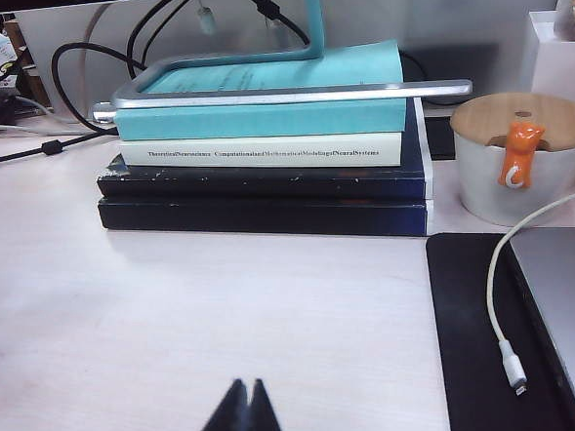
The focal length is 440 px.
- how far away is the point at (204, 160) from the camera in this shot
Give it in cm. Format: JSON
- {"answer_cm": 39.5}
- how far behind the point at (107, 396), depth-wise, is the point at (25, 36) in cm? Format: JSON
- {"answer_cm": 34.7}
- Compare the depth of the point at (124, 333) and the point at (288, 90); which is closer to the camera? Format: JSON
- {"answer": "point at (124, 333)"}
- Distance of the point at (184, 377) from the lens in cm? Format: JSON
- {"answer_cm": 27.4}
